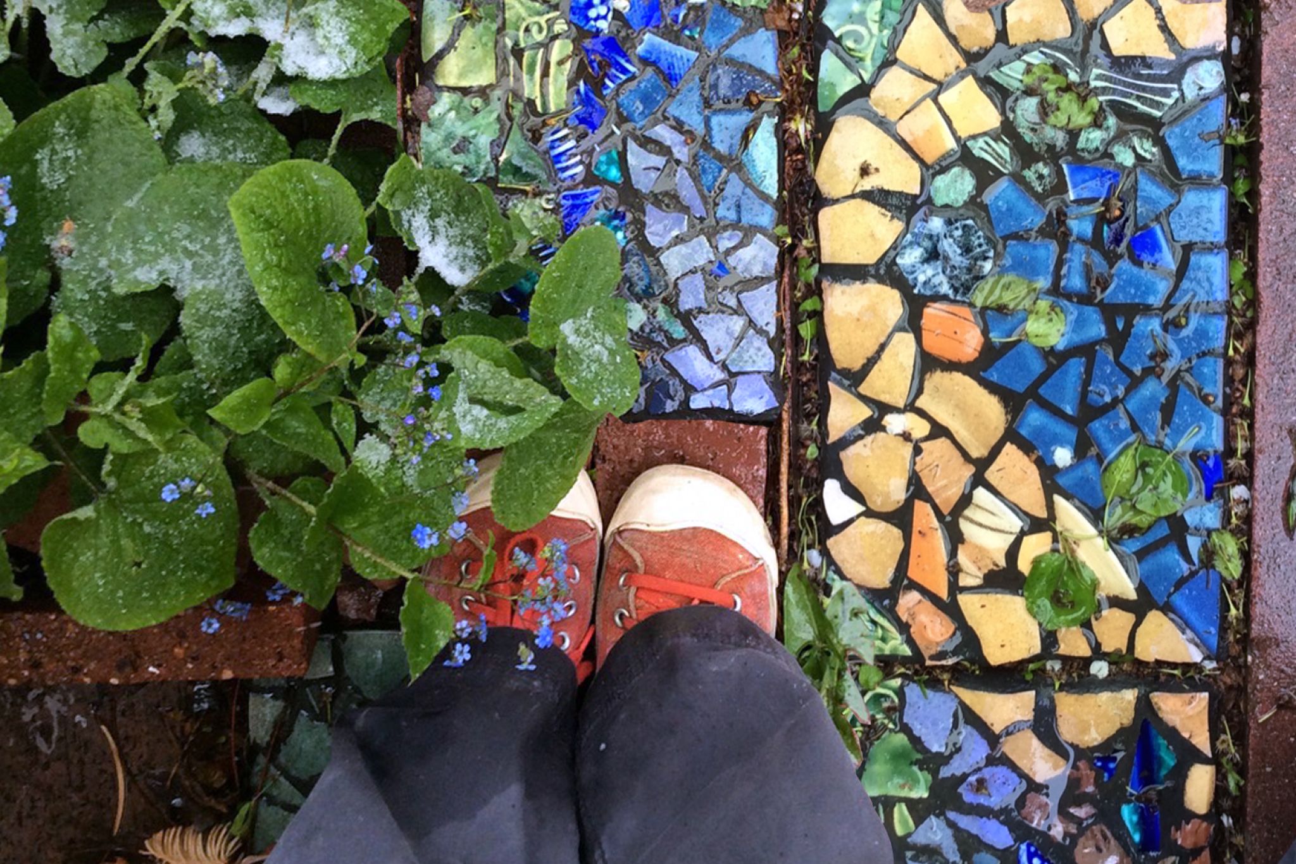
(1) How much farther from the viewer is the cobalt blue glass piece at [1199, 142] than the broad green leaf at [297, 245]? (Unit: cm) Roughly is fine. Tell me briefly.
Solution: 27cm more distance.
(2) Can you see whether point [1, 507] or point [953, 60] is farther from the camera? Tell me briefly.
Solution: Farther: point [953, 60]
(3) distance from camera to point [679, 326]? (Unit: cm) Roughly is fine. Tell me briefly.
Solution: 88cm or so.
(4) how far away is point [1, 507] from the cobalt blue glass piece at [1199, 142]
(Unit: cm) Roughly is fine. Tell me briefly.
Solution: It's about 76cm.
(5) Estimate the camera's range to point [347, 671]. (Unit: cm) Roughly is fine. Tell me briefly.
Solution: 90cm from the camera.
